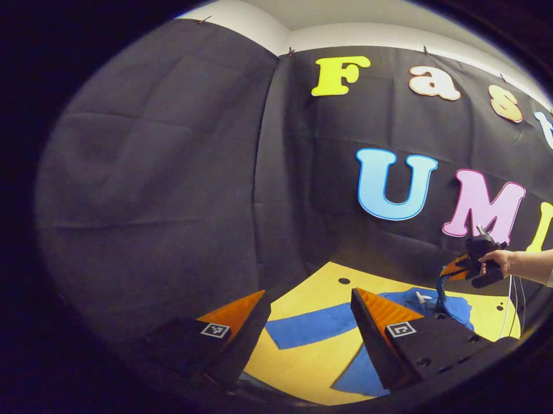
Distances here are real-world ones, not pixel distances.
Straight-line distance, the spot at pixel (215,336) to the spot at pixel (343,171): 73.7 cm.
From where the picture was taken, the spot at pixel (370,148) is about 60.2 cm away.
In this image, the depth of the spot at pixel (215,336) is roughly 6.6 cm.
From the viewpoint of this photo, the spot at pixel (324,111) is 68.6 cm away.
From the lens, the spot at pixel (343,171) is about 69.5 cm away.
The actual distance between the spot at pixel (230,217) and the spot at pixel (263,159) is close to 32.7 cm.
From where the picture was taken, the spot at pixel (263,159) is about 81.5 cm away.
